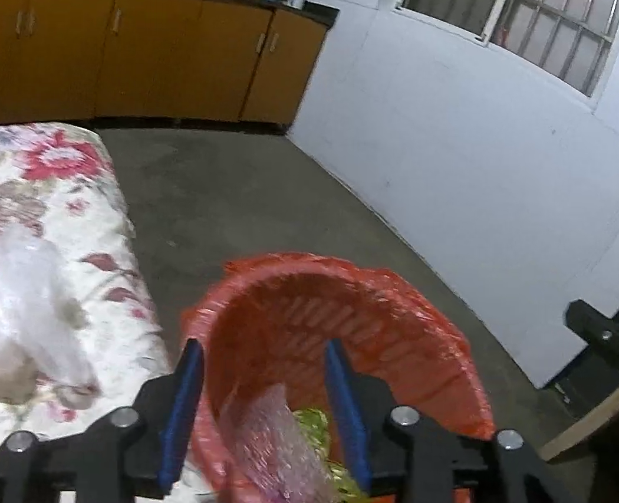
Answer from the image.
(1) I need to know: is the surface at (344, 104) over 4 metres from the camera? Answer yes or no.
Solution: no
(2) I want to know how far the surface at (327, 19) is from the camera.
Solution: Somewhere near 1.733 metres.
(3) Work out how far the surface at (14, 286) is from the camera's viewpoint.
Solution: Estimated at 0.159 metres.
